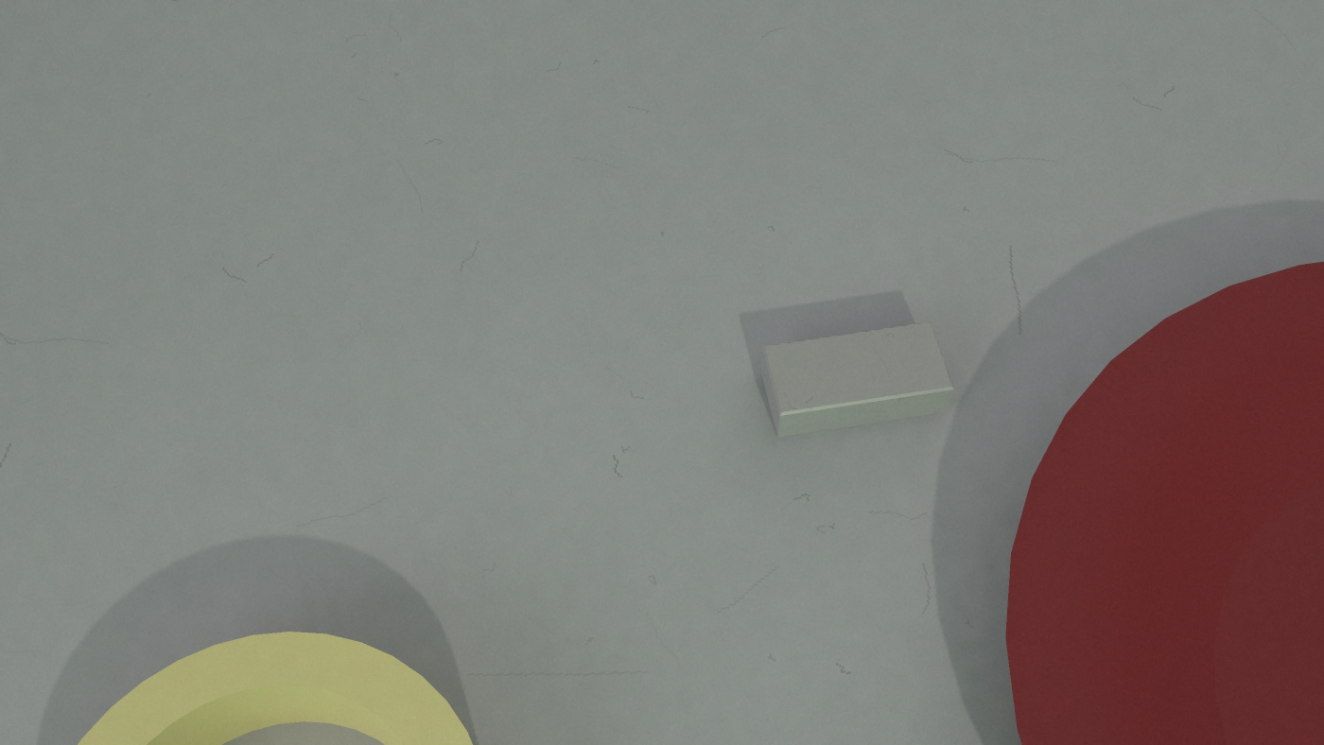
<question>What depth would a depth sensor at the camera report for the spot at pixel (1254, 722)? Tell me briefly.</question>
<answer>Close to 347 mm.</answer>
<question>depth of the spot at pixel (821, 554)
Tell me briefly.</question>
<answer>379 mm.</answer>
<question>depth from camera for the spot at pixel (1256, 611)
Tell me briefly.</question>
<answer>364 mm from the camera.</answer>
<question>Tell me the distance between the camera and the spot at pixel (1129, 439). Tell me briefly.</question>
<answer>Close to 377 mm.</answer>
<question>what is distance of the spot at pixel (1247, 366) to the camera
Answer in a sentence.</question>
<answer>The spot at pixel (1247, 366) sits about 392 mm away.</answer>
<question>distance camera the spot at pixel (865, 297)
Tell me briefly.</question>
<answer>427 mm or so.</answer>
